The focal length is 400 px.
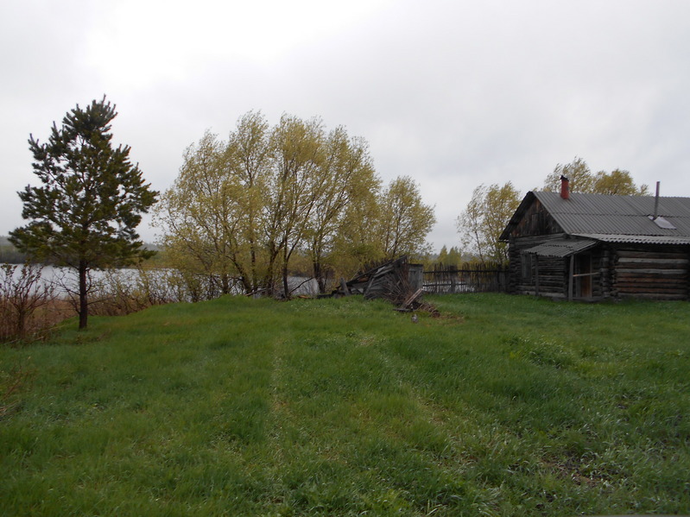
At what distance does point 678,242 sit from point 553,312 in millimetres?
9043

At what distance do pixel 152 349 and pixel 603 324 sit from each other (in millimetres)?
12384

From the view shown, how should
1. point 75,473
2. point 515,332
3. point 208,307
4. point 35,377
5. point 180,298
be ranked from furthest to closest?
point 180,298 > point 208,307 > point 515,332 > point 35,377 > point 75,473

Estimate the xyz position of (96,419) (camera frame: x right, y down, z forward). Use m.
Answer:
(-2.81, 1.81, 4.53)

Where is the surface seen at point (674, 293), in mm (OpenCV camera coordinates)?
(16264, 1708, 19812)

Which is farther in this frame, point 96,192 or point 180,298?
point 180,298

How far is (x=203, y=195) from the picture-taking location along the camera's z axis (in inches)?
770

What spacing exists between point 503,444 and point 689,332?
974 centimetres

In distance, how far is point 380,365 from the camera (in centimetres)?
660

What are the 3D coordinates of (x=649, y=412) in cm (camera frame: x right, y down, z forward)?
(384, 195, 505)

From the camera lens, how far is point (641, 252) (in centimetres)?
1986

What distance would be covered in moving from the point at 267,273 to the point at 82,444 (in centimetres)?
1749

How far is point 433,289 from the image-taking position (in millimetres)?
24297

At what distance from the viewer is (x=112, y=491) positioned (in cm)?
312

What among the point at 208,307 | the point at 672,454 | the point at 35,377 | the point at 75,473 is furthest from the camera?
the point at 208,307

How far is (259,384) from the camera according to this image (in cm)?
570

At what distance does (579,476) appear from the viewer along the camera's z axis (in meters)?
3.83

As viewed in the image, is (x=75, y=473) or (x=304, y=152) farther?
(x=304, y=152)

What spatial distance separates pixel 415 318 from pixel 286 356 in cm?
552

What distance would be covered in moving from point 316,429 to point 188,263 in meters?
16.8

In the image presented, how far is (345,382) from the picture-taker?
5.85m

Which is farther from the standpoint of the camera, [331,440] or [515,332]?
[515,332]

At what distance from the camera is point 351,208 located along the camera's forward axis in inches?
950
